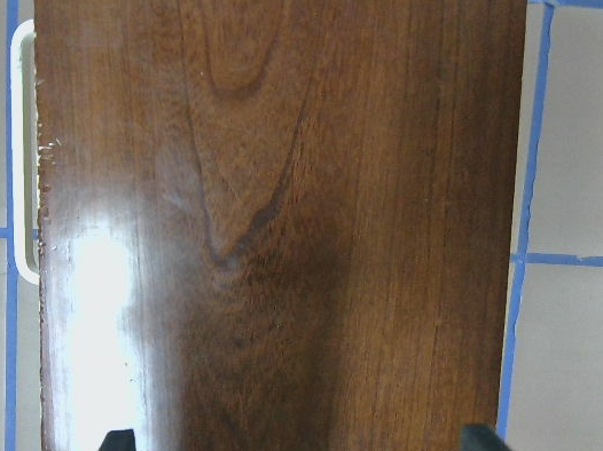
What's the along-axis gap between the gripper tips and the white handle located at 24,34? Reply in plain English.
=> 8.8 in or so.
need to line up on the white handle located at 24,34, how much each way
Reply in plain English.
=> Roughly 6.7 in to the left and 7.1 in up.
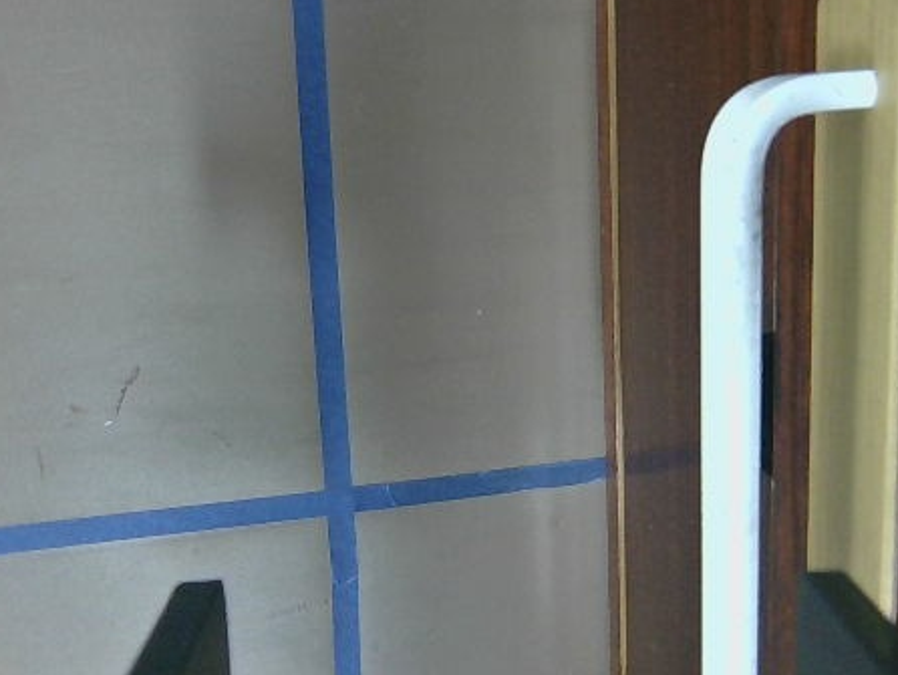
What's the along-axis gap between the gripper tips and the white handle located at 741,131? Reply in plain English.
=> 1.1 in or so.
need to line up on the white handle located at 741,131, how much each way
Reply in plain English.
=> Roughly 1.8 in to the right and 3.1 in up.
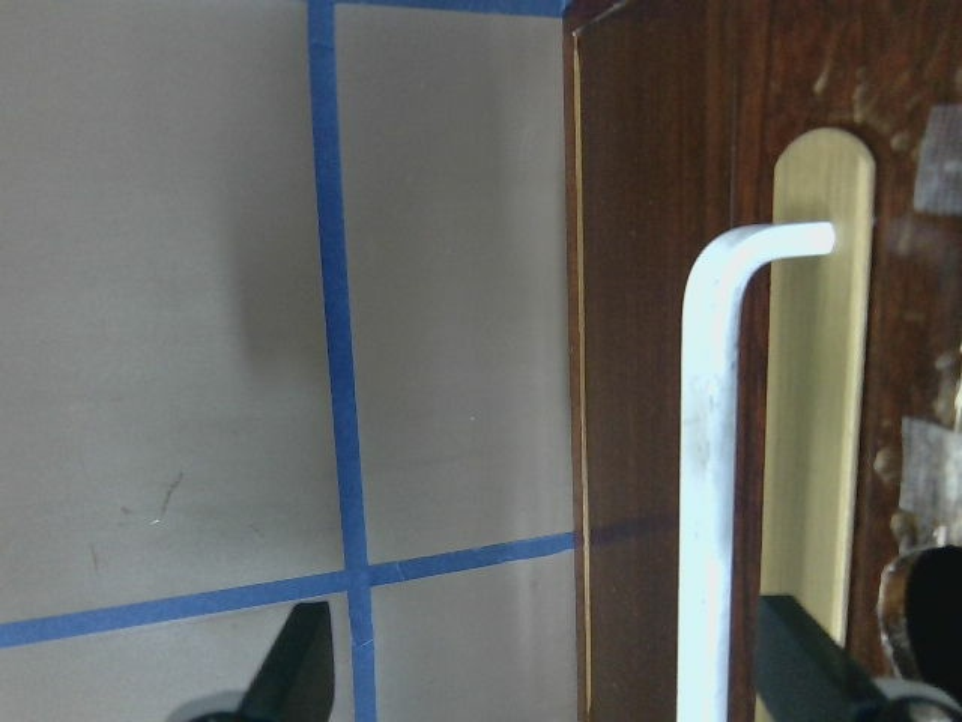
need to line up on the handle located at 719,277, how much each way
Reply in plain English.
=> Roughly 1.5 in to the right and 3.0 in up.
